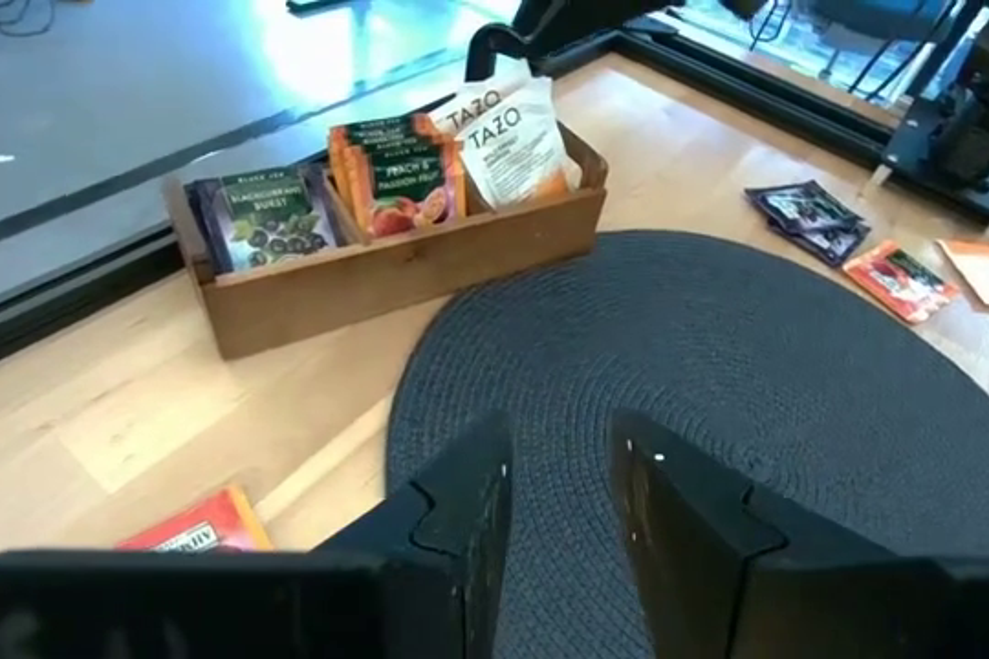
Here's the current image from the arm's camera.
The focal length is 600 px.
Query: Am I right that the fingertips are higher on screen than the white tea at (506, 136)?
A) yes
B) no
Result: B
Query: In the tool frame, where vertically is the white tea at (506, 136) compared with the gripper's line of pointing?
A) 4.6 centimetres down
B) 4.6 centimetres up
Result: B
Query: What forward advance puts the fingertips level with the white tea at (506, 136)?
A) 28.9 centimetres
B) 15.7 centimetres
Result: A
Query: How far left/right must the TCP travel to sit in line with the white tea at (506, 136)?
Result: 1.4 centimetres to the left
